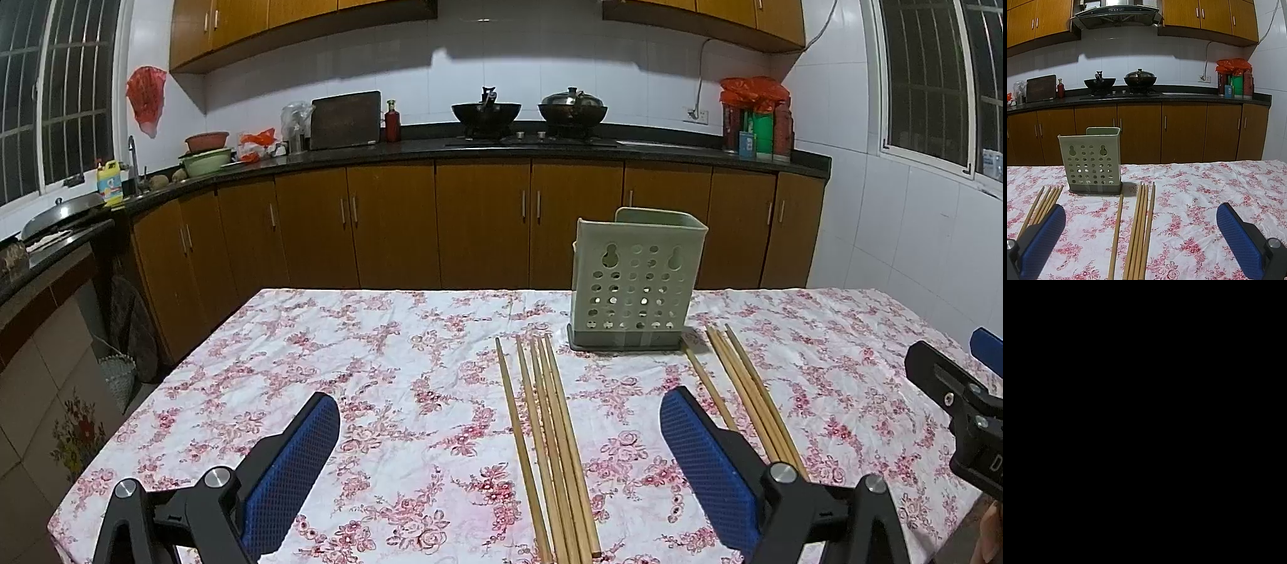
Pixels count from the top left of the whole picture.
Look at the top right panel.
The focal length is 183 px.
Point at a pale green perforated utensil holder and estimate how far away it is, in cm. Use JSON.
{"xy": [1091, 160], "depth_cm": 38.5}
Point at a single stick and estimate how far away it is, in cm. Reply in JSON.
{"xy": [1116, 234], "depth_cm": 29.4}
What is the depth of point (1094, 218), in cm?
33.3
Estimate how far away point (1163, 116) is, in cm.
154.3
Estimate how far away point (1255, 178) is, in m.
0.467
